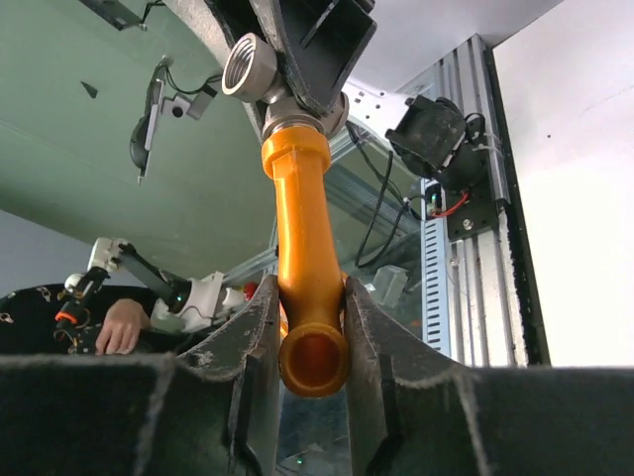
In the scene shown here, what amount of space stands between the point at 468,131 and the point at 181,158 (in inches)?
43.80

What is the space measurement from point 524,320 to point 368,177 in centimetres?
70.8

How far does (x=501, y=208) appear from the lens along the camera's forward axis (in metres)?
0.499

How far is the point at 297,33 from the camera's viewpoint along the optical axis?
6.40 inches

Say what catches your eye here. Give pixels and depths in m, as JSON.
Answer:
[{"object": "orange spout", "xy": [309, 297], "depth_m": 0.119}]

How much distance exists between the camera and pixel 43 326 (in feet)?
3.109

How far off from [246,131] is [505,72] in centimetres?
86.4

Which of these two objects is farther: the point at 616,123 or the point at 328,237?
the point at 616,123

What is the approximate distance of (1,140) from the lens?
135.1cm

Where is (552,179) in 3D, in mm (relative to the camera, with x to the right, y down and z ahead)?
(281, -70, 464)

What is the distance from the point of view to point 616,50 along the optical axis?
0.469 m

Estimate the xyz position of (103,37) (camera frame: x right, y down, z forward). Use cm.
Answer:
(-56.2, -52.0, 99.2)

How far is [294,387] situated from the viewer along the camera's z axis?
0.106 metres

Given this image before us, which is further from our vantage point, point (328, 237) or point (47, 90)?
point (47, 90)

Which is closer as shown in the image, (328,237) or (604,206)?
(328,237)

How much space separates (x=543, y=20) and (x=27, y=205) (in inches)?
78.55

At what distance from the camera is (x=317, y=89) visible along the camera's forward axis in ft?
0.503

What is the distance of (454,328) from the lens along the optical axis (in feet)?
1.575
